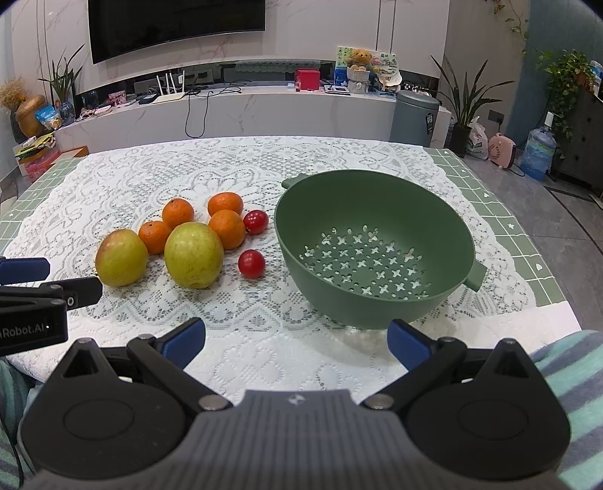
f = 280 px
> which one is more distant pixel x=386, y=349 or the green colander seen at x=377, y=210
The green colander seen at x=377, y=210 lies farther out.
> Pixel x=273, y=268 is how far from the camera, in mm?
The depth is 322 millimetres.
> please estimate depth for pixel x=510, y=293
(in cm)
29.7 centimetres or so.
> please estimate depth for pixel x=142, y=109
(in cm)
Depth: 140.4 centimetres.
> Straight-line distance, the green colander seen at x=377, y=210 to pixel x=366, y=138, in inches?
About 57.9 inches apart.
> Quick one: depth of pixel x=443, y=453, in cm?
Approximately 3.7 centimetres.
